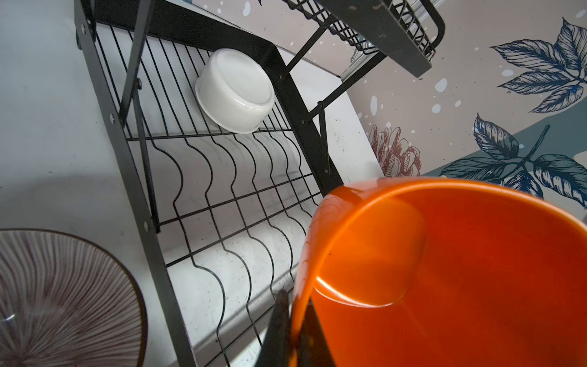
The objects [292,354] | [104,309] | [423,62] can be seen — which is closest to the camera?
[292,354]

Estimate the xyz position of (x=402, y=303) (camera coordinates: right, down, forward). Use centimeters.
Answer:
(7.4, 7.6, 14.4)

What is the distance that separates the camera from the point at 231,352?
0.217 meters

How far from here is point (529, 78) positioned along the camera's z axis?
0.490 metres

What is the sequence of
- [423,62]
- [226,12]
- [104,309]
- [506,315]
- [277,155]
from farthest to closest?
[226,12]
[277,155]
[423,62]
[104,309]
[506,315]

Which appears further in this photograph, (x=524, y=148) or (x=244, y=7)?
(x=524, y=148)

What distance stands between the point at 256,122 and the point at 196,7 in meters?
0.318

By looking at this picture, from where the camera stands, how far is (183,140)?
268 millimetres

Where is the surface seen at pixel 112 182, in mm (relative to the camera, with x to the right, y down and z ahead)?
(-184, -1, 213)

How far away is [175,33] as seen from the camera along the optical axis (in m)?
0.295

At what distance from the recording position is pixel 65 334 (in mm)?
127

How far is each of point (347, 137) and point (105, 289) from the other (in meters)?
0.581

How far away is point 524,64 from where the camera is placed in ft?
1.615

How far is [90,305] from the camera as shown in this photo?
0.129m

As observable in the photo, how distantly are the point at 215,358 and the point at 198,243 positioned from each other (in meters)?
0.102

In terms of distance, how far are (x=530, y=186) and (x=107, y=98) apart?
0.804 metres

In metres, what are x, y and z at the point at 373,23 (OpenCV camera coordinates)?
(0.048, -0.089, 0.124)

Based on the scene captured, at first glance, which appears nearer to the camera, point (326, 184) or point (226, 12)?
point (326, 184)

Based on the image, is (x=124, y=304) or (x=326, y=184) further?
(x=326, y=184)

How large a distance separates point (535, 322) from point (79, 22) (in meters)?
0.402

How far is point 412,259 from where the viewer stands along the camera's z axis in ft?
0.469

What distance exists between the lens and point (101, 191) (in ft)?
0.670

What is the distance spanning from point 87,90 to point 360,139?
24.40 inches
